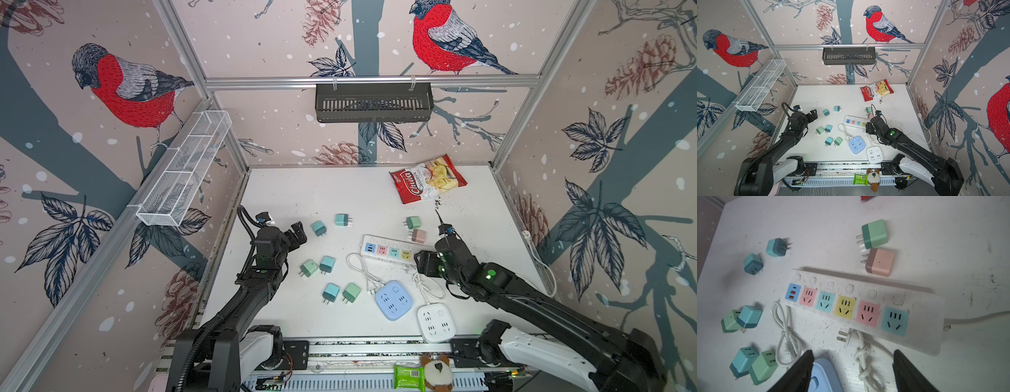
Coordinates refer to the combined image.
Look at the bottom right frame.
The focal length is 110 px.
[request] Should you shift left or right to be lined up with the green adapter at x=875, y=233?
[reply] right
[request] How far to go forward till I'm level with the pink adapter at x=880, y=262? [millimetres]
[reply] ~134 mm
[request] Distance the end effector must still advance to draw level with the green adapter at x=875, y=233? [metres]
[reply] ~0.169 m
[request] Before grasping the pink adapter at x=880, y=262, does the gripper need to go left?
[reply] no
